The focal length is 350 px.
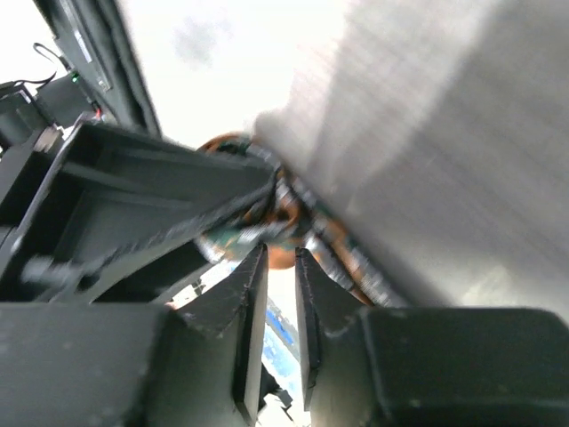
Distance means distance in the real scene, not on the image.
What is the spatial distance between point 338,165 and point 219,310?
0.215 ft

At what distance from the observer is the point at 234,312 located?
76 millimetres

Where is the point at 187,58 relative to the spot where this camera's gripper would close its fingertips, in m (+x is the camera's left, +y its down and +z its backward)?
(0.046, -0.094, -0.021)

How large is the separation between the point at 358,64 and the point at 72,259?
0.116 metres

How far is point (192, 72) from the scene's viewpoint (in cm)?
17.6

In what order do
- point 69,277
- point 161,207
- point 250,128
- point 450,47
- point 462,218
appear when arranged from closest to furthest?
point 450,47
point 462,218
point 69,277
point 161,207
point 250,128

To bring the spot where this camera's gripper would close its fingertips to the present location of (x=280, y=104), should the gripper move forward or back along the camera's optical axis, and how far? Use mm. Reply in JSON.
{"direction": "back", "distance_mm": 22}

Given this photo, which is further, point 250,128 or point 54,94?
point 54,94

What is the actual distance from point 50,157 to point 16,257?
47mm

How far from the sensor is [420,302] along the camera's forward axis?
128 millimetres

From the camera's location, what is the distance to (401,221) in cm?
11.0

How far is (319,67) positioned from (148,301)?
0.414 ft

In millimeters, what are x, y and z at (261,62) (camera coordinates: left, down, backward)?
(8, -53, -122)

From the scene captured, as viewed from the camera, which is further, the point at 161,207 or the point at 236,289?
the point at 161,207

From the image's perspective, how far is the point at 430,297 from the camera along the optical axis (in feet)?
0.396

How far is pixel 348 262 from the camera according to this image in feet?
0.463

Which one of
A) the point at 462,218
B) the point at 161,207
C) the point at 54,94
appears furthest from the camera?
the point at 54,94

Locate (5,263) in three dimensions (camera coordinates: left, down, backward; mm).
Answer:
(88, 16, -108)

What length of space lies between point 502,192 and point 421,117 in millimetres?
24

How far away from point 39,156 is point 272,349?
475 mm

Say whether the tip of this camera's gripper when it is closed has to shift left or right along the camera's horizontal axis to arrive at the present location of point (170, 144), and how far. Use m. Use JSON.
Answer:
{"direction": "left", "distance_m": 0.046}

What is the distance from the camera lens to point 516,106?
2.51 inches

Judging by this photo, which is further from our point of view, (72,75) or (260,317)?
(72,75)

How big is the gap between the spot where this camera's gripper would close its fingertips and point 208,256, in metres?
0.040

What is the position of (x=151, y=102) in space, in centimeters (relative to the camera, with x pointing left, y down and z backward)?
(10.6, -8.7, -27.4)

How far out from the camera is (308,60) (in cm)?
10.2

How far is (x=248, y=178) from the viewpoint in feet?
0.478
